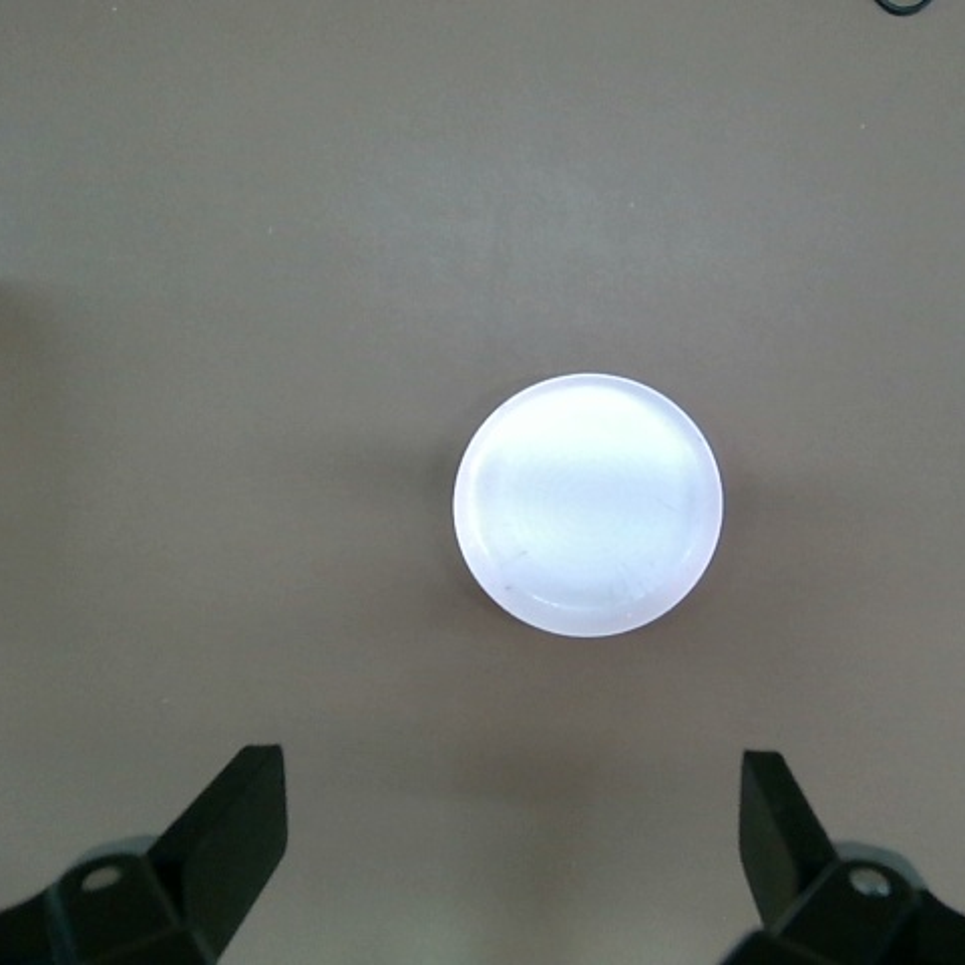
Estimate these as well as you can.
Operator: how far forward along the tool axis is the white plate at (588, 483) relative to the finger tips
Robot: 384mm.
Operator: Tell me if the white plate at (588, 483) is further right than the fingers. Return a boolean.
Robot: True
